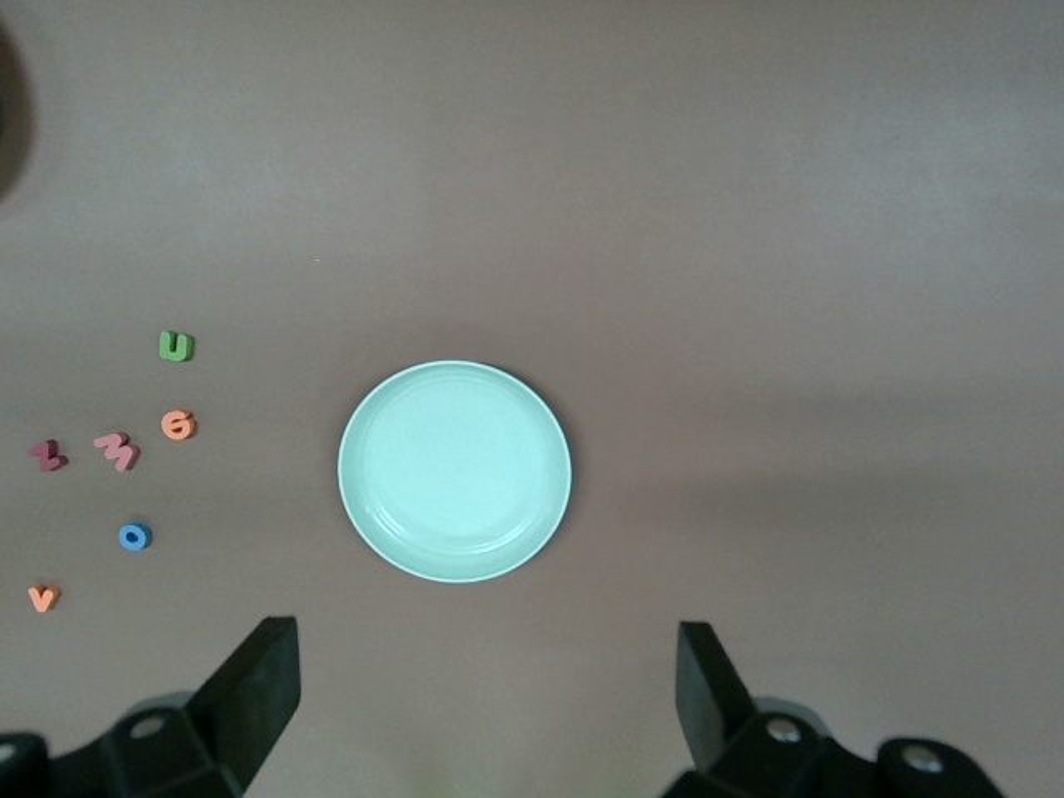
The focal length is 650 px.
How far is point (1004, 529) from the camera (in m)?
0.573
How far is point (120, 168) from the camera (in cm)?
52.4
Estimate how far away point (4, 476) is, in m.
0.584
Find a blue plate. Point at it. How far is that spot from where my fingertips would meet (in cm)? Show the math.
Where the fingertips would meet: at (493, 635), depth ≈ 16.4 cm
Blue plate: at (456, 469), depth ≈ 56.9 cm
Forward = object depth - fingertip depth = 56.9 - 16.4 = 40.5 cm
Right of the fingertips ≈ -6.0 cm
Down from the fingertips ≈ 0.0 cm
Straight-line distance = √(forward² + right² + down²) = √(40.5² + (-6.0)² + 0.0²) = 40.9 cm
